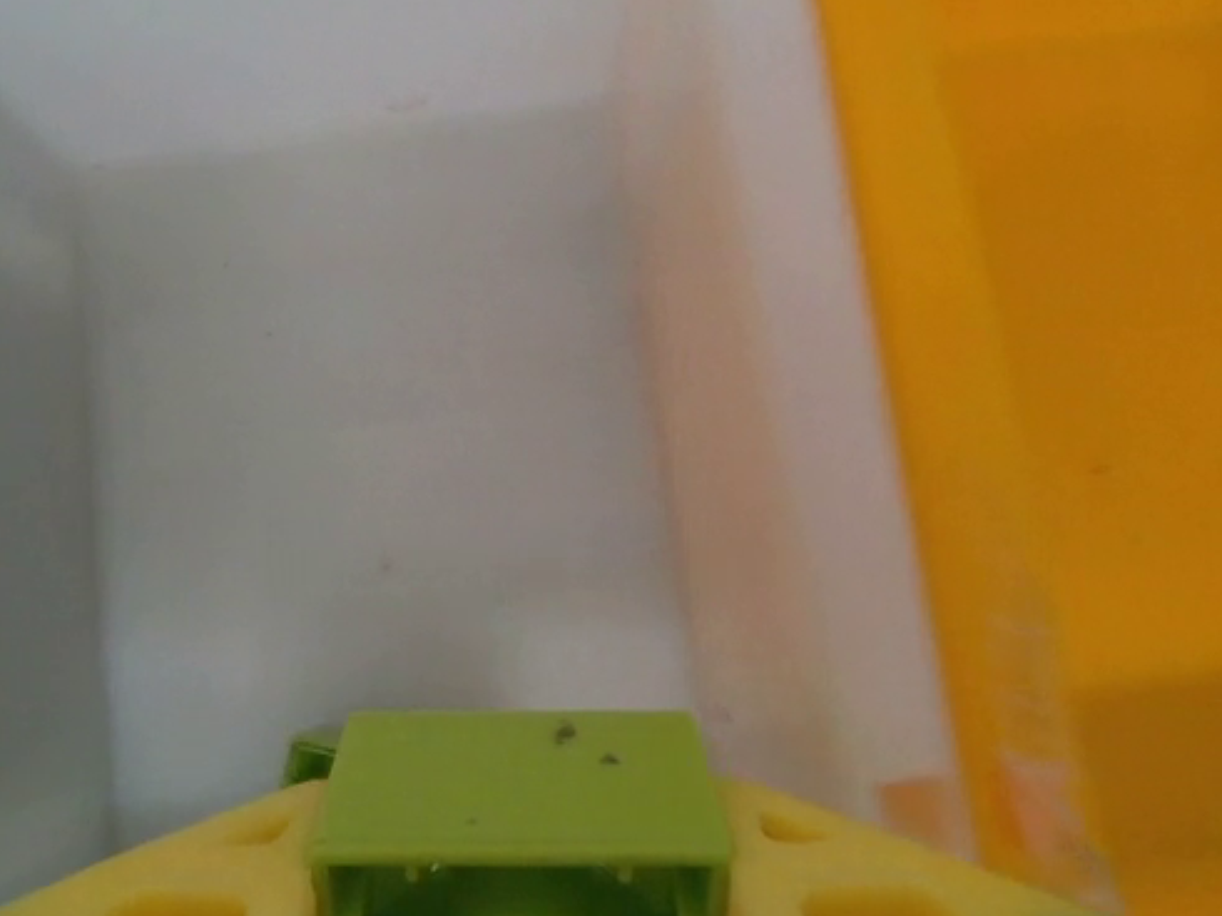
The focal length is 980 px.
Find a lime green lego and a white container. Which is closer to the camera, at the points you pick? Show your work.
Lime green lego: pixel (518, 867), depth ~ 7.3 cm
White container: pixel (242, 250), depth ~ 17.3 cm
Compare the depths: 7.3 < 17.3
Closer: lime green lego
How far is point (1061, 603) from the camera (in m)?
0.159
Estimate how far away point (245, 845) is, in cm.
7.7
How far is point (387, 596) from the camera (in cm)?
16.4
